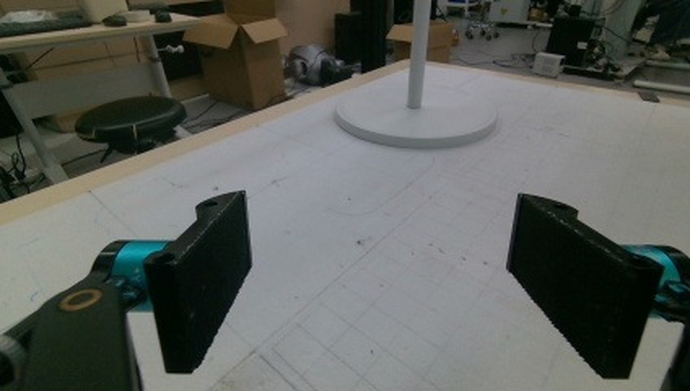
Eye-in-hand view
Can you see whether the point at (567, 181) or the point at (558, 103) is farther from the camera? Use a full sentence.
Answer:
Between the point at (558, 103) and the point at (567, 181), the one that lies farther from the camera is the point at (558, 103).
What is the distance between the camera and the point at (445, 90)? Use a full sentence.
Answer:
The point at (445, 90) sits 52.6 cm from the camera.
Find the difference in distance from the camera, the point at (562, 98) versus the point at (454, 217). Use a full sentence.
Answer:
With the point at (454, 217) set to zero depth, the point at (562, 98) sits at 22.9 cm.
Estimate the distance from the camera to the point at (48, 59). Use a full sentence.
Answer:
The camera is separated from the point at (48, 59) by 178.9 cm.
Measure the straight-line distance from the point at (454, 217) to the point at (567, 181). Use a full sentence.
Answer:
The point at (454, 217) and the point at (567, 181) sit about 12.9 cm from each other.
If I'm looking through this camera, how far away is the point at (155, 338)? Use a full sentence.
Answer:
The distance from the camera to the point at (155, 338) comes out to 20.3 cm.
